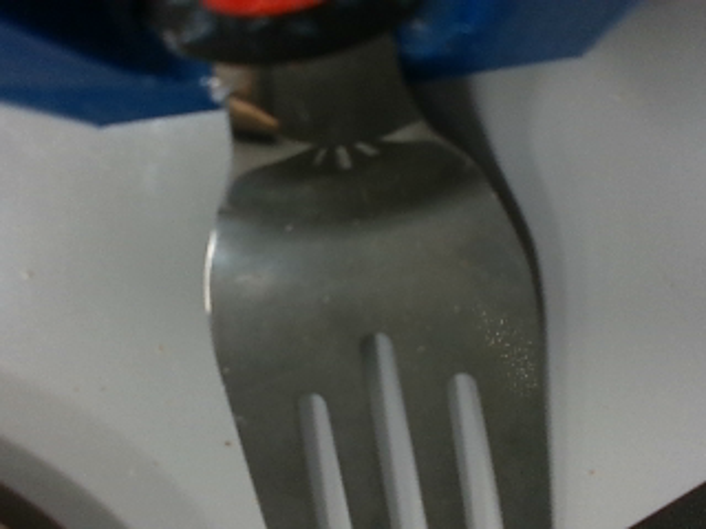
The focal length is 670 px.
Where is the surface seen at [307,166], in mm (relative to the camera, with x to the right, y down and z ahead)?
(-6, -11, 76)

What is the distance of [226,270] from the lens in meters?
0.085

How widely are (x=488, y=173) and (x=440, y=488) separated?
47mm

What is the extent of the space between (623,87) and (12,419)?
0.310ft

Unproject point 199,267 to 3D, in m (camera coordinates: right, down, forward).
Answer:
(-0.021, 0.001, 0.088)

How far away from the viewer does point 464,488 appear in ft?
0.327

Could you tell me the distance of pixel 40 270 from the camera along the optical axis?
90mm

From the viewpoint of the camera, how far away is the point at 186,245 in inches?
3.44

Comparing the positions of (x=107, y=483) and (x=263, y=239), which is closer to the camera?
(x=263, y=239)

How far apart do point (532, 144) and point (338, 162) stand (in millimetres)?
24

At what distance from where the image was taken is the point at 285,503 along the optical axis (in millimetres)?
101

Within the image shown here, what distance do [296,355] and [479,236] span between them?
0.095 feet

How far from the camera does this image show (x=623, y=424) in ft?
0.320

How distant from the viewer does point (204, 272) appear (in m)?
0.088

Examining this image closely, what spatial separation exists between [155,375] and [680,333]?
7.2cm

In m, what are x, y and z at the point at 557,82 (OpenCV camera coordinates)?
(0.023, -0.021, 0.079)

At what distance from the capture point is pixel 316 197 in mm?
79

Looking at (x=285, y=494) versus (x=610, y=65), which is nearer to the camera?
(x=610, y=65)

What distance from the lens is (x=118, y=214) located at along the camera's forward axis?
3.40 inches
